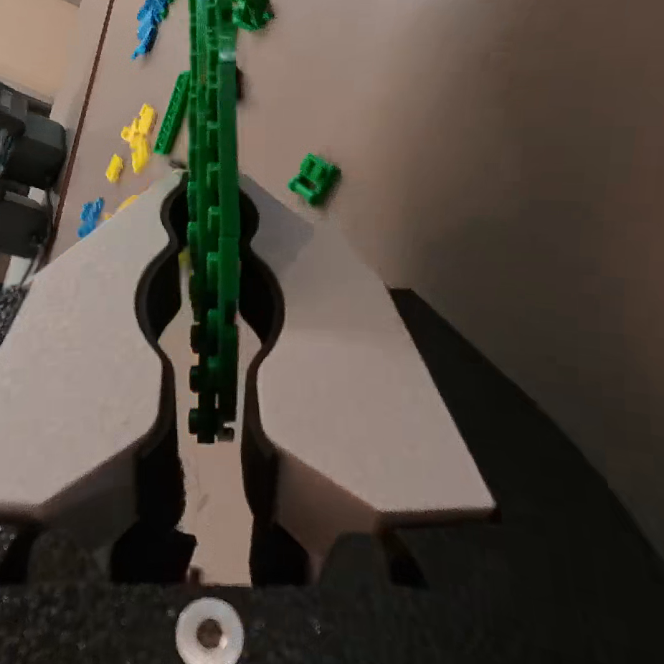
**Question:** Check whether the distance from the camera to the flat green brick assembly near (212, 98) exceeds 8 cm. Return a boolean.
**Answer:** true

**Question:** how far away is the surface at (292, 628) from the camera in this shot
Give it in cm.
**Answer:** 5.6 cm, roughly.

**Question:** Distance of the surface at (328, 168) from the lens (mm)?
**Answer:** Looks like 180 mm.

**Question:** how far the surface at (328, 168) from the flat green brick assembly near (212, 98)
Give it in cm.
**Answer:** ~8.3 cm

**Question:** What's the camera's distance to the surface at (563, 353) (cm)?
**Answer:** 12.2 cm or so.

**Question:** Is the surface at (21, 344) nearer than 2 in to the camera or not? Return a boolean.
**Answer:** false

